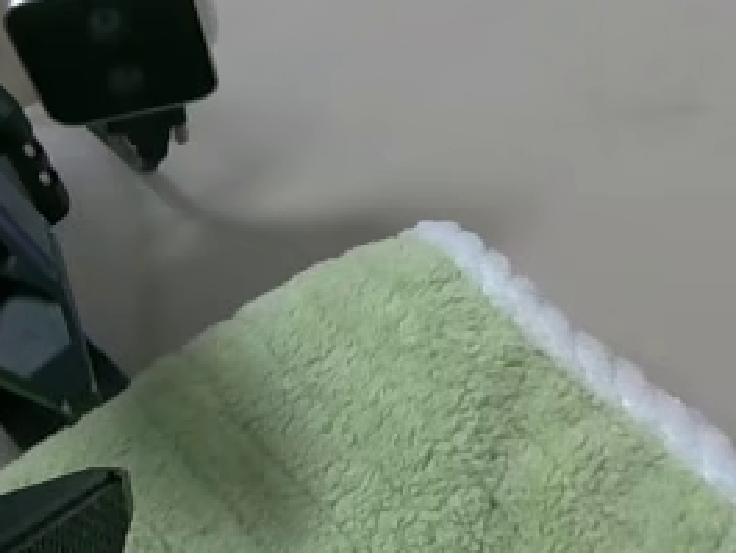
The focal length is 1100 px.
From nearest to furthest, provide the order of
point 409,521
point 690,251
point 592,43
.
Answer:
point 409,521, point 690,251, point 592,43

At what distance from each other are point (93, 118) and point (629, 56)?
0.176 metres

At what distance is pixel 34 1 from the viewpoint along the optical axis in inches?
9.11

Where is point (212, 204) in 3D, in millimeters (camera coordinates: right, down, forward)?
(-43, -19, 307)

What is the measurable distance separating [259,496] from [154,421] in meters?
0.032

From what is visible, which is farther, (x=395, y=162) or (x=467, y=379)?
(x=395, y=162)

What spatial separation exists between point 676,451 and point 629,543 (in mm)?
20

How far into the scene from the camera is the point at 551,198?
29.7cm

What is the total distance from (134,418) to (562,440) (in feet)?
0.283

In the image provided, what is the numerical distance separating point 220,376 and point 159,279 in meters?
0.067

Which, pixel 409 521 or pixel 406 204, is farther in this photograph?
pixel 406 204

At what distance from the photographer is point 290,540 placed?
7.60 inches

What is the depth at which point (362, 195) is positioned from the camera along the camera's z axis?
0.305 m

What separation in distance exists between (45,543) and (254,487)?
0.124 meters

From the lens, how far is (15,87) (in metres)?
0.254

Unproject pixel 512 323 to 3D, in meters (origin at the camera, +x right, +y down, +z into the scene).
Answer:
(0.029, 0.010, 0.222)

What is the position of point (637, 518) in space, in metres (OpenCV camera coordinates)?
(0.046, 0.041, 0.184)

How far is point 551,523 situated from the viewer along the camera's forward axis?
18.7 centimetres

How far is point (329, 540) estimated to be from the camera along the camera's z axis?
191 mm

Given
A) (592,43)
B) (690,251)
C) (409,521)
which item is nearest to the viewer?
(409,521)

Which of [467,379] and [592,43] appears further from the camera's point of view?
[592,43]

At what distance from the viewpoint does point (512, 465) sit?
0.197 m

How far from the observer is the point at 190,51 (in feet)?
0.801
